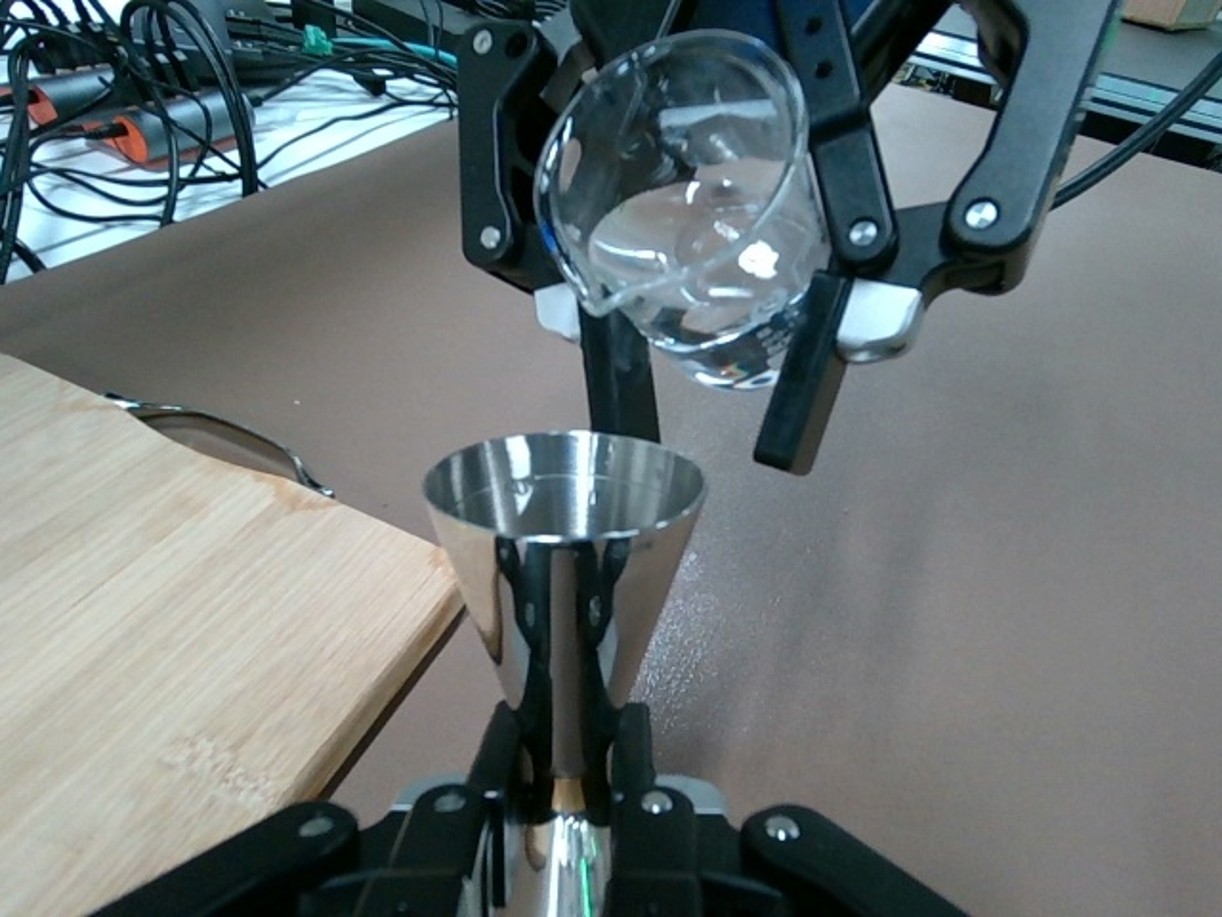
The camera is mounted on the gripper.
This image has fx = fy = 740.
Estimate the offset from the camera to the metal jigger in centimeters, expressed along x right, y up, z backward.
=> (-1.9, -0.7, -14.0)
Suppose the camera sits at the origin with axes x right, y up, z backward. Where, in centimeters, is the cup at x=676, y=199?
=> (1.2, 5.5, -15.3)
